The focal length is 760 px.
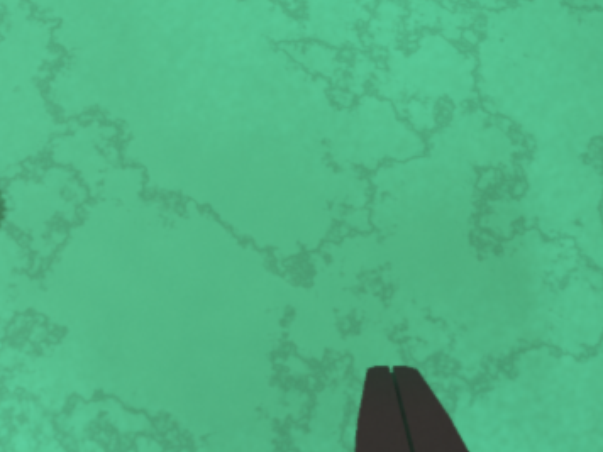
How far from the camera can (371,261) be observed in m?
0.23

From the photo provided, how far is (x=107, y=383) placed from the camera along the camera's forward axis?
20.2cm

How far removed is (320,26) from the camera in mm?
261

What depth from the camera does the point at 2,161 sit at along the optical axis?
0.736ft

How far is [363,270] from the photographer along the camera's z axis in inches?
8.91

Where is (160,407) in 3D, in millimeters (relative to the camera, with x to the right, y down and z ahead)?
(-38, 49, 201)

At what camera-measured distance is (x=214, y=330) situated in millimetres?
212

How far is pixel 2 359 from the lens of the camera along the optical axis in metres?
0.20

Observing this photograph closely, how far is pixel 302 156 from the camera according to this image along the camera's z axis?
0.785 feet

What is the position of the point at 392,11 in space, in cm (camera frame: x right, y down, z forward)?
(3.1, -7.3, 26.8)

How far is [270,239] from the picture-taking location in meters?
0.23
